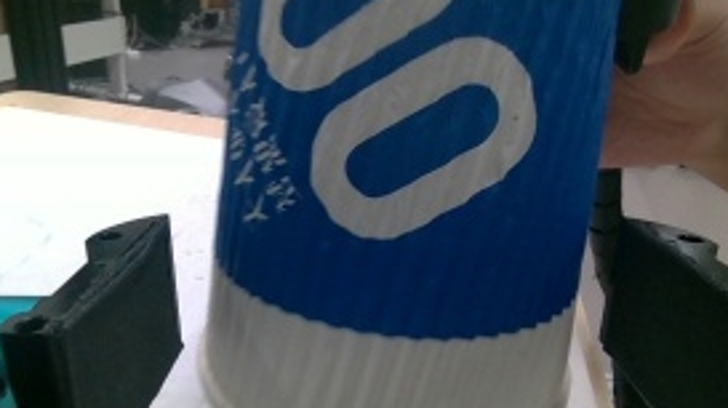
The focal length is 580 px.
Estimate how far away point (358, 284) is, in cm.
8.0
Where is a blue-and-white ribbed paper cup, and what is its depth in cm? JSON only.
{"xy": [422, 60], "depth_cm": 7.3}
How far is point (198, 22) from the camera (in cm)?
421.5
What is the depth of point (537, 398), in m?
0.091
